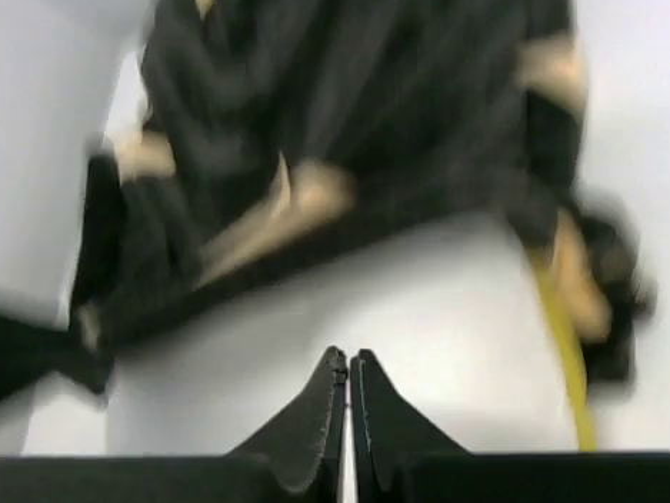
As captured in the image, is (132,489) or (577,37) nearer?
(132,489)

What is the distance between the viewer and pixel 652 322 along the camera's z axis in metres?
0.28

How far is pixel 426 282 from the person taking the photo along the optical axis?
34.7 centimetres

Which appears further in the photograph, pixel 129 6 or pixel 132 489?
pixel 129 6

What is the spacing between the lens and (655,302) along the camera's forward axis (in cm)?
27.9

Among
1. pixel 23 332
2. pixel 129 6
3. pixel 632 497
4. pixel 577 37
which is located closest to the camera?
pixel 632 497

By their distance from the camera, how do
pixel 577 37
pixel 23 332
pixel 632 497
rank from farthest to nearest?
pixel 577 37
pixel 23 332
pixel 632 497

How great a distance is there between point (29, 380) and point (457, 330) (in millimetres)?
220

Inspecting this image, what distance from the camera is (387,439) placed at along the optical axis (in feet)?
0.27

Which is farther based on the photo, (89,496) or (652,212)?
(652,212)

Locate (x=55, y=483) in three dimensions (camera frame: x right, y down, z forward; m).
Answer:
(-0.016, 0.014, 0.032)

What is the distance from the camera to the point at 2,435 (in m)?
0.65

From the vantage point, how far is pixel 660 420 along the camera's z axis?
259 mm

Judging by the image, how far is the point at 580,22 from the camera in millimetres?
362

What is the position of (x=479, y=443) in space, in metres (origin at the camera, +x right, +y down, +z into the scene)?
(0.079, 0.105, 0.295)

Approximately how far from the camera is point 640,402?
0.877 feet

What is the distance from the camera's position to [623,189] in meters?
0.31

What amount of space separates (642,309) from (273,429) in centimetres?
25.3

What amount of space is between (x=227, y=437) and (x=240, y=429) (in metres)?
0.02

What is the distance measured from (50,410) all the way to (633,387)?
60.8cm

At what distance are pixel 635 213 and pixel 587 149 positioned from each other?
5.3 centimetres

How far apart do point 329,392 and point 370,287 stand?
0.27 meters

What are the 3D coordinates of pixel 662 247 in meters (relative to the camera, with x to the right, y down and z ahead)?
(0.174, -0.002, 0.286)
